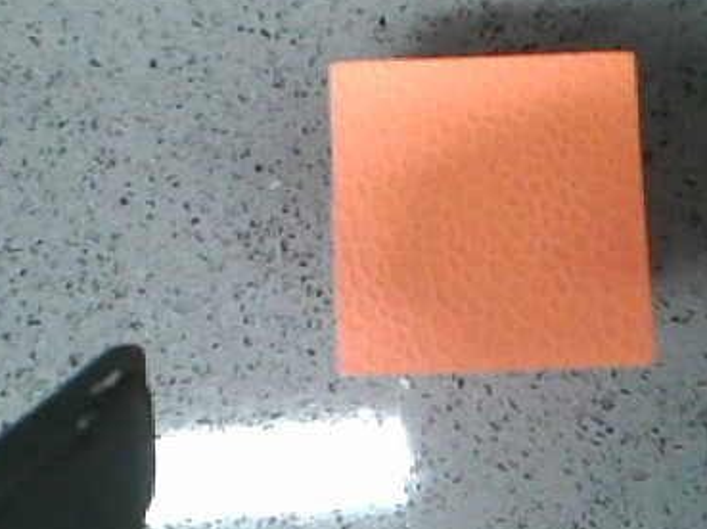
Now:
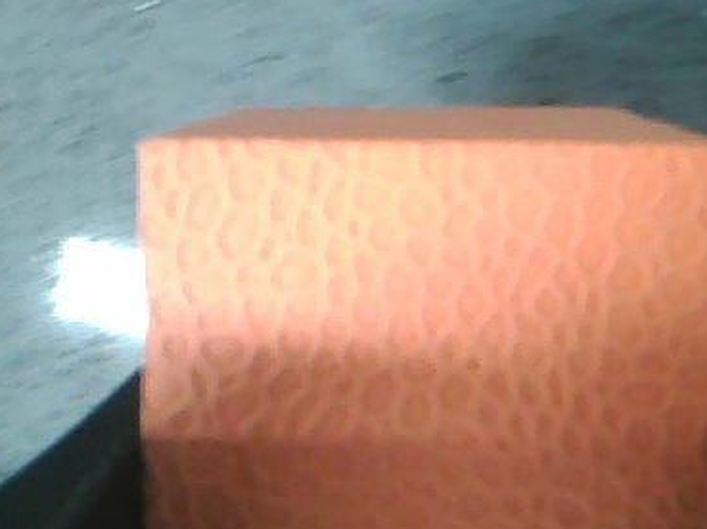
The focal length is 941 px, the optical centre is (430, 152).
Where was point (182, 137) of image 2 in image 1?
moved
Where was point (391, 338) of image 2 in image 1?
moved
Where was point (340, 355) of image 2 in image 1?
moved
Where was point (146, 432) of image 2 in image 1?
moved
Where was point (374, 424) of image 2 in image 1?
moved
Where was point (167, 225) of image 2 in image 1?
moved
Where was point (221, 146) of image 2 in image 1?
moved
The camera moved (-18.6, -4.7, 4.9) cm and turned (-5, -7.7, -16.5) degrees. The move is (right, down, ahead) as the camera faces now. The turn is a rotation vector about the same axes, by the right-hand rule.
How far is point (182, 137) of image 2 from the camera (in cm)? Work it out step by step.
Same point in image 1: it moved, so can't triangulate
Estimated depth ~ 9.4 cm
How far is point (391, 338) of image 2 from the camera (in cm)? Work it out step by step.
Same point in image 1: it moved, so can't triangulate
Estimated depth ~ 9.3 cm
